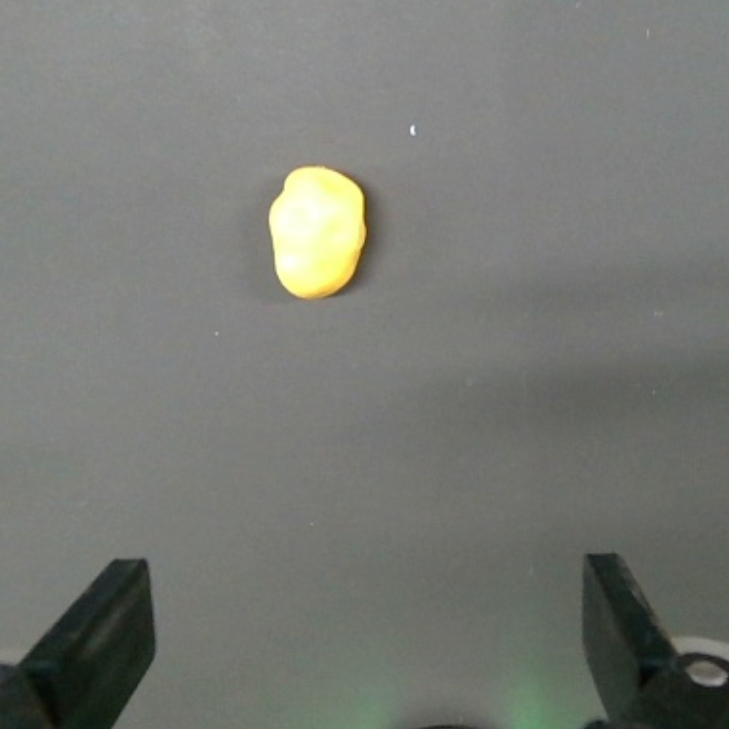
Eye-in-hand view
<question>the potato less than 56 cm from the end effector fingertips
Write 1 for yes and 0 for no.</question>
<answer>1</answer>
